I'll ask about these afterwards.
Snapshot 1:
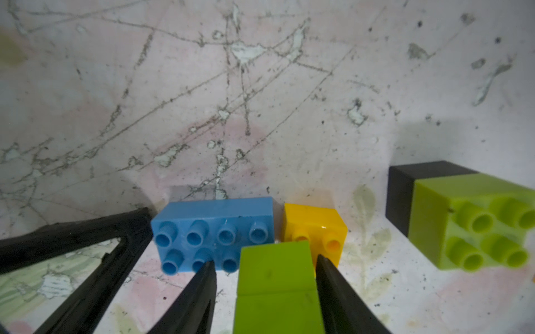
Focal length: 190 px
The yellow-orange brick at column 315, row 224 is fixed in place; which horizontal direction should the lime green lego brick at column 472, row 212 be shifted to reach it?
left
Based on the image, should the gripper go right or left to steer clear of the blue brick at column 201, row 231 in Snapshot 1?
right
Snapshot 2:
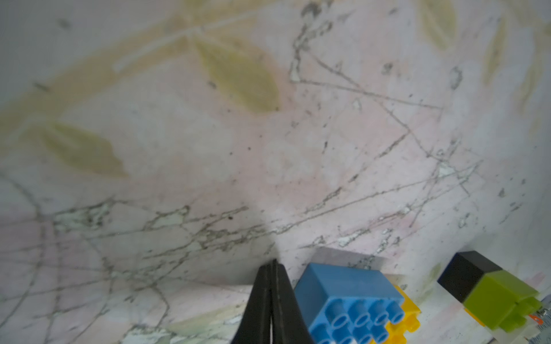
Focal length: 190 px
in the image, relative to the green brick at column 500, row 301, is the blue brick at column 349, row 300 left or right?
left
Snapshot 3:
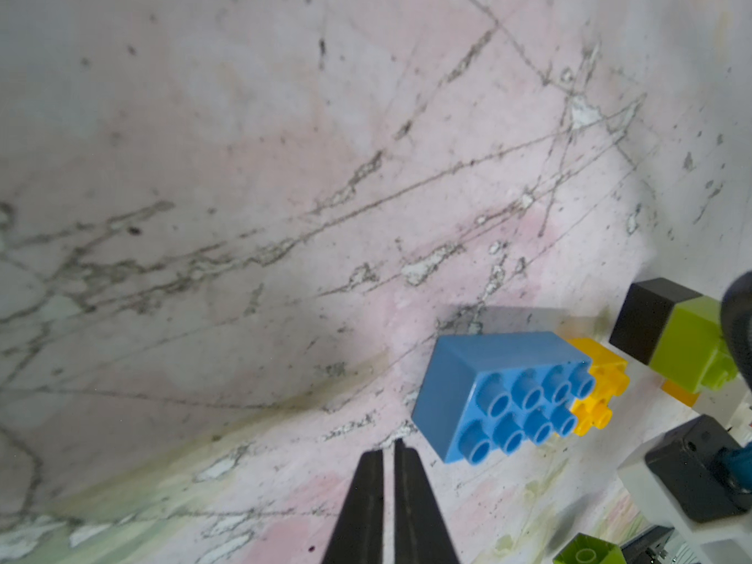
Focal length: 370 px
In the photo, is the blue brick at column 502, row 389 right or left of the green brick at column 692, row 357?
left
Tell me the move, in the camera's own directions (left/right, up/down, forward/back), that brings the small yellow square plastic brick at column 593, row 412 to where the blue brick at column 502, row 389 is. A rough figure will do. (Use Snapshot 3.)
5 centimeters to the left / 2 centimeters up / 4 centimeters back
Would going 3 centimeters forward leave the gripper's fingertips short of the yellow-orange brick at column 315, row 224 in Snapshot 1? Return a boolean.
false
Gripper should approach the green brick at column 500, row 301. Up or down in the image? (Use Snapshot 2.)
down
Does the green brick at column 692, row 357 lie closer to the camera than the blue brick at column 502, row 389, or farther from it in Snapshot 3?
farther
